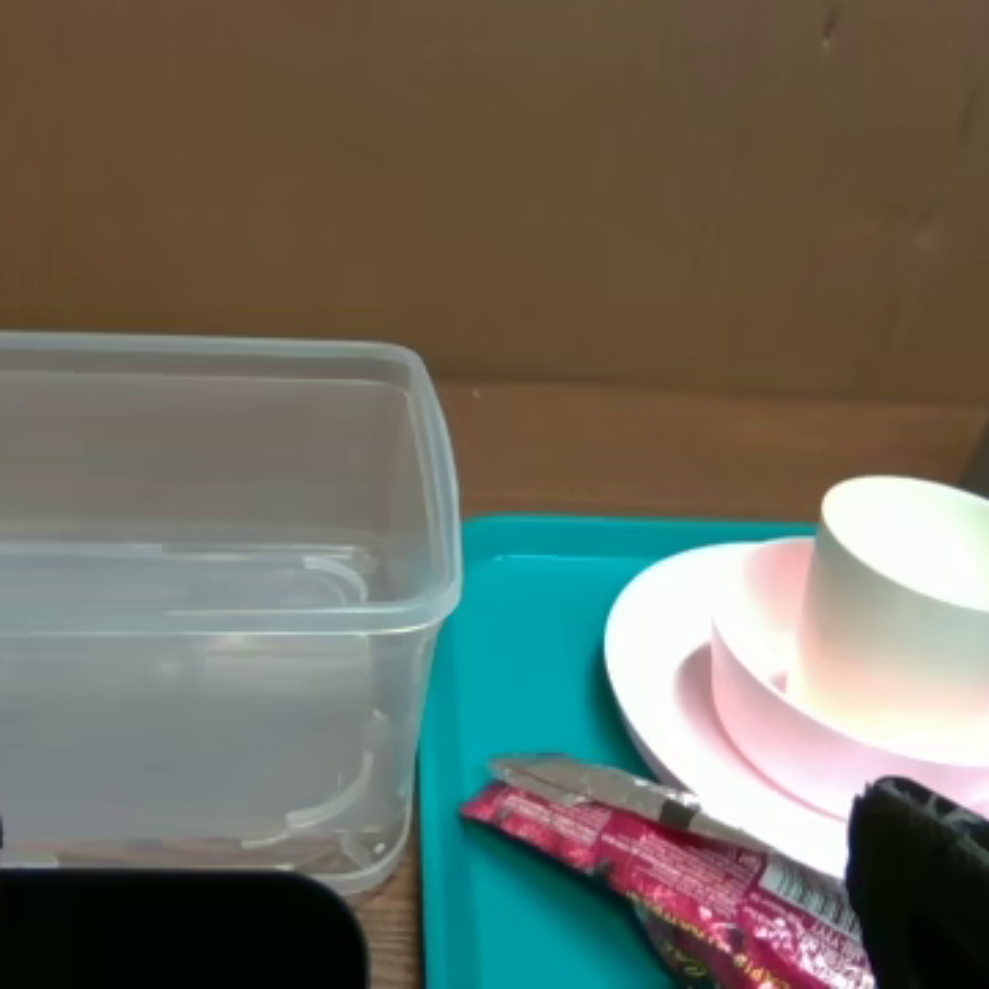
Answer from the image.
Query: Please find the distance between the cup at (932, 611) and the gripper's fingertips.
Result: About 8.8in straight-line.
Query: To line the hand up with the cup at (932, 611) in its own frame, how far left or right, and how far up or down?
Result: It's 5.8in right and 2.9in down.
